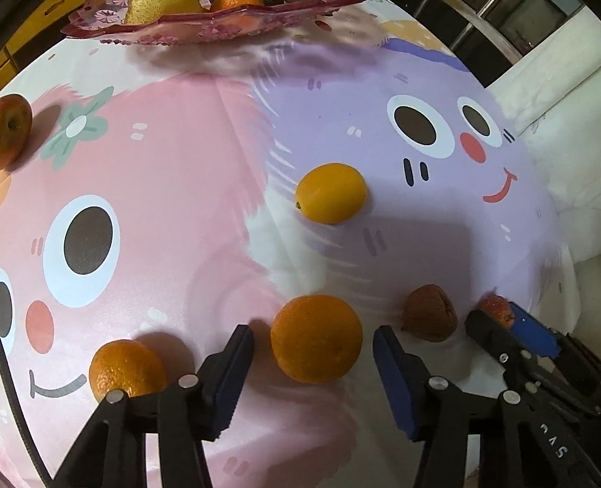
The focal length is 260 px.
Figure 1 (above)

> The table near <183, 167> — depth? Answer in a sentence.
From the viewpoint of this photo, the table near <183, 167> is 14.2 cm away.
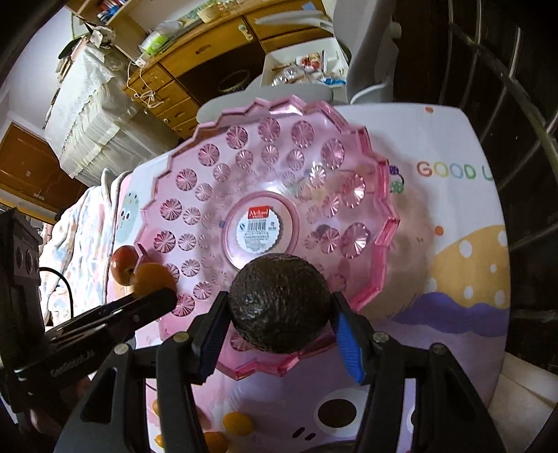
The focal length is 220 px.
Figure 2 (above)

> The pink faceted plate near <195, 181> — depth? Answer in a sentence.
From the look of it, the pink faceted plate near <195, 181> is 25.6 cm from the camera.
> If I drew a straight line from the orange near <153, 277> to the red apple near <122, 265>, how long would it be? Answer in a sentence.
The direct distance between the orange near <153, 277> and the red apple near <122, 265> works out to 17.9 cm.
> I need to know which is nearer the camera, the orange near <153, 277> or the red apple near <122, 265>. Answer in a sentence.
From the camera's viewpoint, the closer of the orange near <153, 277> and the red apple near <122, 265> is the orange.
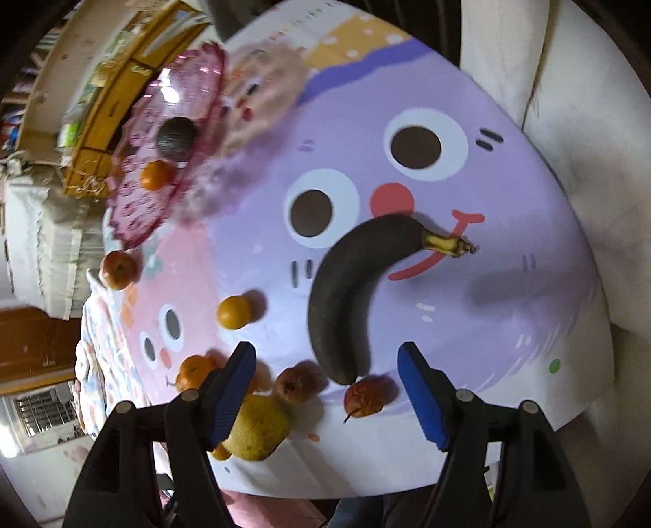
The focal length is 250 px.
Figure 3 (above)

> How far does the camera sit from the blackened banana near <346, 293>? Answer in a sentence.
Seen from the camera, the blackened banana near <346, 293> lies at a depth of 17.2 cm.
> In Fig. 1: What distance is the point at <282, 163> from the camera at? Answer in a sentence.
The point at <282, 163> is at a depth of 15.3 cm.
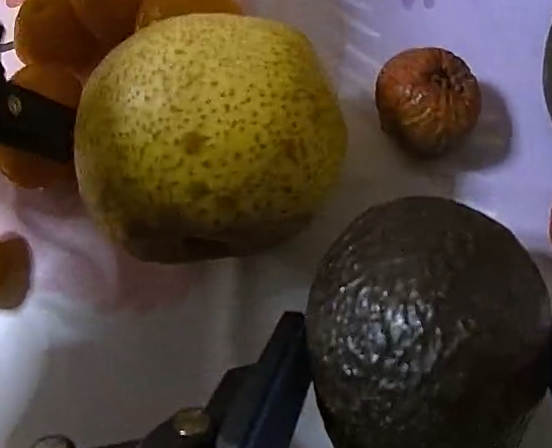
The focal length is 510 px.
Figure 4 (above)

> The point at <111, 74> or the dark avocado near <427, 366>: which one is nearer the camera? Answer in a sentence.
Looking at the point at <111, 74> and the dark avocado near <427, 366>, what sits nearer the lens is the dark avocado near <427, 366>.
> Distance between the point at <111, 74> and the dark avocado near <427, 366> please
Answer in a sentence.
In the real scene, the point at <111, 74> and the dark avocado near <427, 366> are separated by 9.4 cm, point to point.
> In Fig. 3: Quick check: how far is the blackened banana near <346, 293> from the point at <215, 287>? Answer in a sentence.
The distance from the blackened banana near <346, 293> to the point at <215, 287> is 15.5 cm.
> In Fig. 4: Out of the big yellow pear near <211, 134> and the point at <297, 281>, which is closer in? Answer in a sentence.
Between the big yellow pear near <211, 134> and the point at <297, 281>, the one closer to the camera is the big yellow pear near <211, 134>.
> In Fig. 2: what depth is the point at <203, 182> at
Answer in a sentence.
From where the picture was taken, the point at <203, 182> is about 25.8 cm away.
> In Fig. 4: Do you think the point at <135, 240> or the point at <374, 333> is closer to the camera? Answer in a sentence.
Out of the point at <135, 240> and the point at <374, 333>, closest to the camera is the point at <374, 333>.
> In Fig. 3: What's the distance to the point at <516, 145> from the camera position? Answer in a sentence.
The range from the camera to the point at <516, 145> is 13.0 cm.
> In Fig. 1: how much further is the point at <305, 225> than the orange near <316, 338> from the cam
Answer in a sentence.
The point at <305, 225> sits deeper in the scene than the orange near <316, 338>, by 4.7 cm.
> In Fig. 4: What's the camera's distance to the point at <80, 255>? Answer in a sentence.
Measured from the camera, the point at <80, 255> is 18.6 cm away.
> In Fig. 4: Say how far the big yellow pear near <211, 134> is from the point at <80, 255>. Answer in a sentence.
The actual distance between the big yellow pear near <211, 134> and the point at <80, 255> is close to 10.7 cm.
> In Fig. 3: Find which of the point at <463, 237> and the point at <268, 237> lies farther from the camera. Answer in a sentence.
Measured from the camera, the farther of the point at <463, 237> and the point at <268, 237> is the point at <268, 237>.
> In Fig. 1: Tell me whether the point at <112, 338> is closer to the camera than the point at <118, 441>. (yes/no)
No
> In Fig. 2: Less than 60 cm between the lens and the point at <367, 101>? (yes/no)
Yes
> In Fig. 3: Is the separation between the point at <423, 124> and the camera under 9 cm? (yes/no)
No
